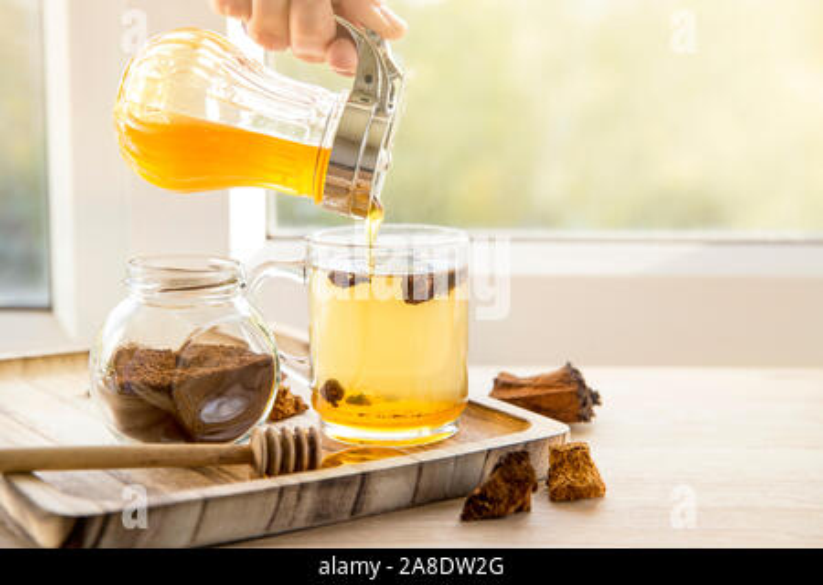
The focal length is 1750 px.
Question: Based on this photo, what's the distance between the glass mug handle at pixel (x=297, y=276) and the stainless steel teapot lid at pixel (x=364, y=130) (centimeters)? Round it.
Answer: 10 centimeters

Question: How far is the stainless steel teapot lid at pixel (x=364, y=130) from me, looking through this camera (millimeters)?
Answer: 892 millimeters

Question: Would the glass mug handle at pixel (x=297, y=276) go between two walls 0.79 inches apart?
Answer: no

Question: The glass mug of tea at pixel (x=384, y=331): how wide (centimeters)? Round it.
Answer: 10 centimeters

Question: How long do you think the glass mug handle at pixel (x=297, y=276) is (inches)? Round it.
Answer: 3 inches

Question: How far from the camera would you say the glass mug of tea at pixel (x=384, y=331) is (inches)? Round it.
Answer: 35 inches

